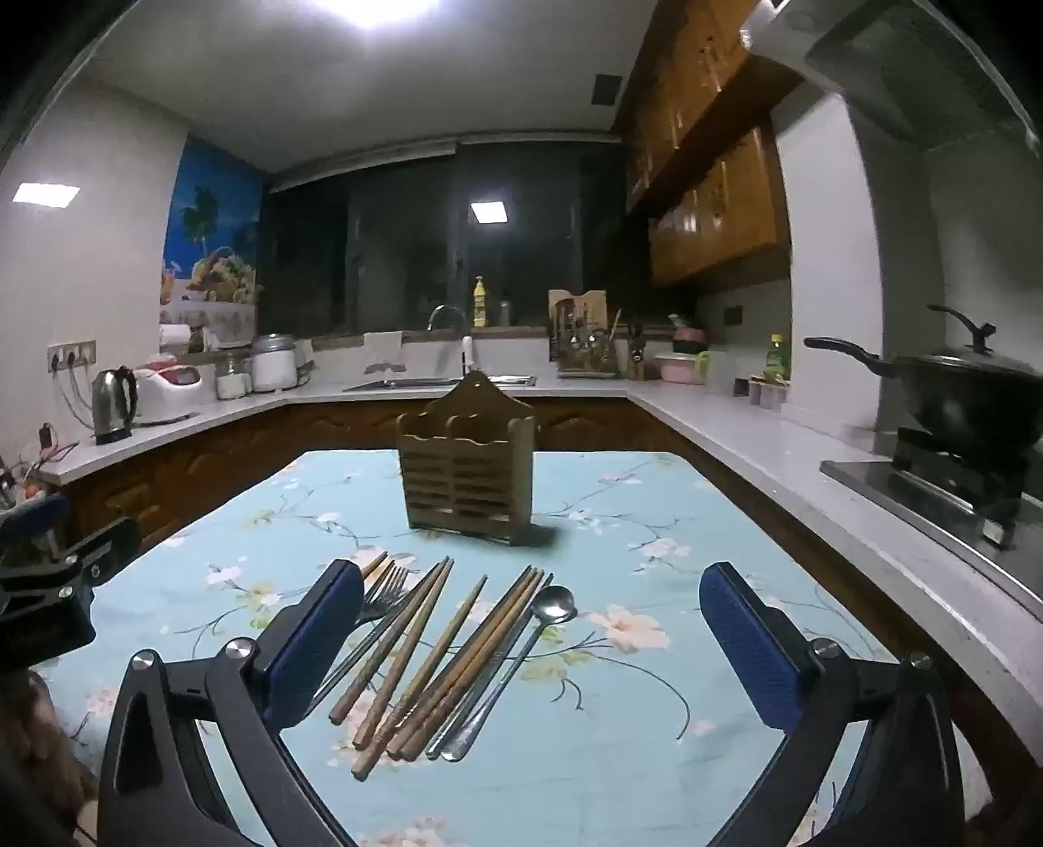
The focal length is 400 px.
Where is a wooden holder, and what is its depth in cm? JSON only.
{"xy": [465, 454], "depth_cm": 42.8}
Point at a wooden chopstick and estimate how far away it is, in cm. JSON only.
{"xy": [364, 763], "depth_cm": 15.9}
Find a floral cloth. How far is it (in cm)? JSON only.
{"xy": [628, 733], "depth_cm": 18.9}
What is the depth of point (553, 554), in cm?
41.1
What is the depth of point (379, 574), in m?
0.365
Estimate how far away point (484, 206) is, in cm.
196.7
